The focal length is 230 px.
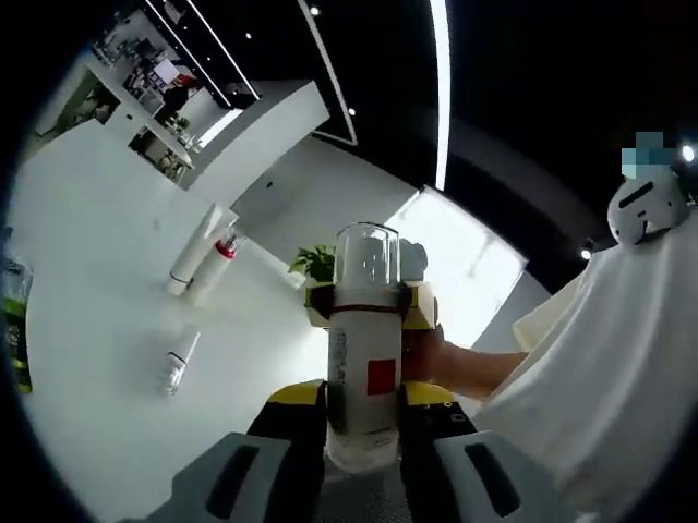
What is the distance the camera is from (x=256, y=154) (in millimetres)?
2336

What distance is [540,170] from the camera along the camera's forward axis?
59.17 inches

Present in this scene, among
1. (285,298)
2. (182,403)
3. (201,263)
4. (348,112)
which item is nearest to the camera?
(182,403)

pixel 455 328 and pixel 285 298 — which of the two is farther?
pixel 455 328

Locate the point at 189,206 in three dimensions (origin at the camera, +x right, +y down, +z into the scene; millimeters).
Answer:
(-712, -286, 734)

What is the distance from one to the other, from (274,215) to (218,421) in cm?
324.7

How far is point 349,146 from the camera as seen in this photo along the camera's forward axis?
3.331m

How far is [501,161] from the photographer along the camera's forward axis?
181.2cm

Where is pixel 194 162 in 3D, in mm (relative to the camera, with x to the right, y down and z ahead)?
(-2048, -1391, 2051)

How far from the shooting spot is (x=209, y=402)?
210 millimetres

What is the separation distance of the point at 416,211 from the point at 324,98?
2.183 meters

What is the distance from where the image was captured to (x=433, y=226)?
2.746 meters

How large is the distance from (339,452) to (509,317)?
110.03 inches

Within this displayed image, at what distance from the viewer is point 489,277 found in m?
2.439

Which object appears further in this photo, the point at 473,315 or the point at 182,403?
the point at 473,315

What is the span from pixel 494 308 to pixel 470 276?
486 mm

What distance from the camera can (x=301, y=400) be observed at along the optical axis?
83 mm

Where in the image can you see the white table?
(87, 327)
